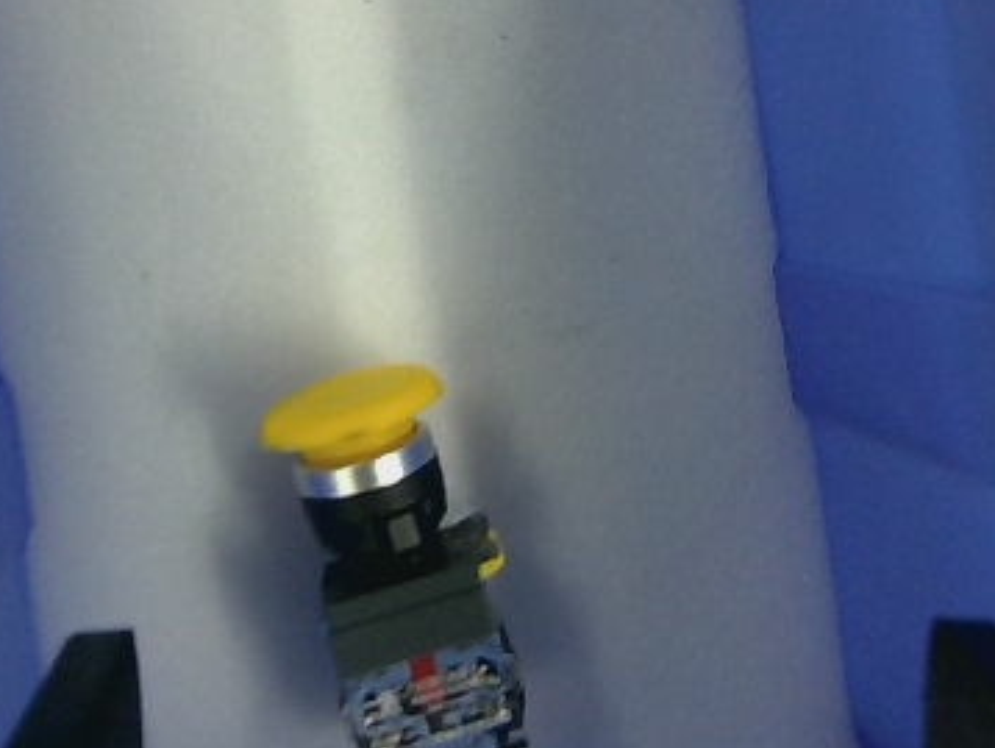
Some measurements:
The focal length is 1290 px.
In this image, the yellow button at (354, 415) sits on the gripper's left.
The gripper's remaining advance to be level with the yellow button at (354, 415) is 9.9 centimetres.
